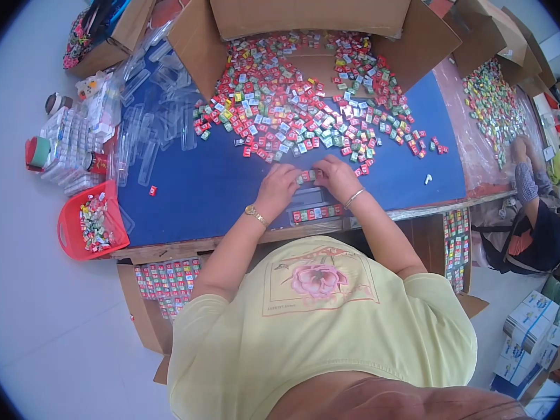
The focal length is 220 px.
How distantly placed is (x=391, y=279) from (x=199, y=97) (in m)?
0.637

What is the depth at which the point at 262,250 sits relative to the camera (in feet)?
1.526

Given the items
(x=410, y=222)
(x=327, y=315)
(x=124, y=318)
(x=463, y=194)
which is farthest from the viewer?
(x=124, y=318)

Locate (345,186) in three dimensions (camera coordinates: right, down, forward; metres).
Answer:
(0.136, -0.048, 0.431)

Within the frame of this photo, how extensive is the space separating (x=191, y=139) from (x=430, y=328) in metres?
0.639

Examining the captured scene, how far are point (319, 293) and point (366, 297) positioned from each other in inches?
2.32

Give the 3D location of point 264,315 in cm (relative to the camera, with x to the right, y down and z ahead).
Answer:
(-1.9, 12.6, 23.6)

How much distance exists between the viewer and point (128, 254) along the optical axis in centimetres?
52.9

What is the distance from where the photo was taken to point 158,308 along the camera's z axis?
2.496ft

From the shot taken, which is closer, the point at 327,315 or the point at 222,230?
the point at 327,315

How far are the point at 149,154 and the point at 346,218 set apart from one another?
1.904 feet

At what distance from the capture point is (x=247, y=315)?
237mm

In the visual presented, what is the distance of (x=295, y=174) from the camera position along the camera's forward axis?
1.598ft

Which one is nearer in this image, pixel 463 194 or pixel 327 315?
pixel 327 315

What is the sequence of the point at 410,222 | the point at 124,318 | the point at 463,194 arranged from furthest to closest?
the point at 124,318 > the point at 410,222 > the point at 463,194

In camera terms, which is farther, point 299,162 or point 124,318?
point 124,318

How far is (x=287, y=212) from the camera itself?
535 mm

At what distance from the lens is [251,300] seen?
0.854 feet

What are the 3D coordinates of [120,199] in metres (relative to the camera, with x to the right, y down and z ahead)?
(-0.507, -0.034, 0.550)

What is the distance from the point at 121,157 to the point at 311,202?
60.8 cm

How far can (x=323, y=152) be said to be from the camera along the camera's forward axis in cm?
52.8

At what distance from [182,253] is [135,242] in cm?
18.9

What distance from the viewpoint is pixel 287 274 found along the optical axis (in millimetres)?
297
